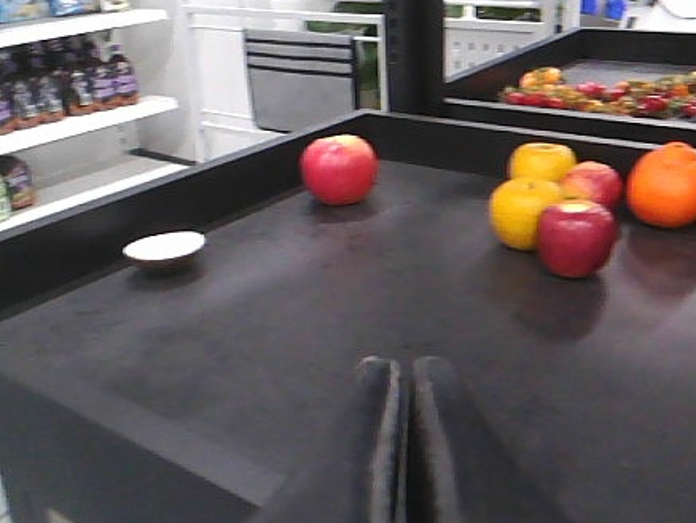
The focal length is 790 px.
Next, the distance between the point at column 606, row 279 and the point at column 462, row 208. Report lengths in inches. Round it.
10 inches.

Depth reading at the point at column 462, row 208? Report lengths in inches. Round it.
39 inches.

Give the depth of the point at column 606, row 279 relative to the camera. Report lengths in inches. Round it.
31 inches.

